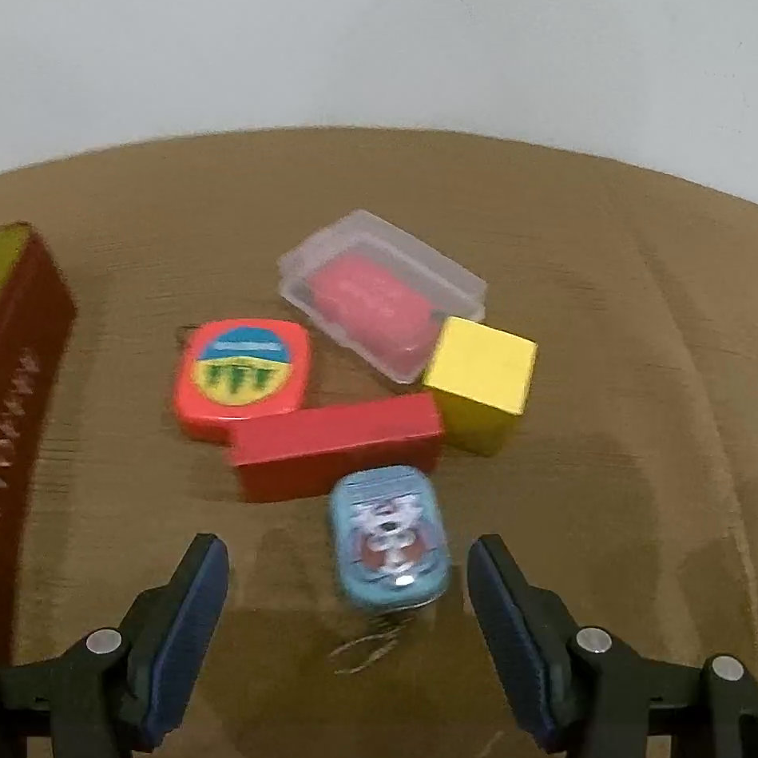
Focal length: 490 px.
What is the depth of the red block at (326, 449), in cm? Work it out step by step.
True span ≈ 6.4 cm
Opposite edges: (232, 463), (442, 434)
Span in the image = √((442 - 232)² + (463 - 434)²) = 212 px
Distance from the camera = focal length × true span / span in the image = 490 × 6.4 / 212 = 14.8 cm
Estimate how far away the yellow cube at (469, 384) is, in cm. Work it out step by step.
True span ≈ 3.4 cm
Opposite edges: (426, 370), (525, 403)
Span in the image = √((525 - 426)² + (403 - 370)²) = 104 px
Distance from the camera = focal length × true span / span in the image = 490 × 3.4 / 104 = 16.0 cm
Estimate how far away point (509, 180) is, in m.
0.290
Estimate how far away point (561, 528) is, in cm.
17.5
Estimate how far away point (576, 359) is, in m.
0.215
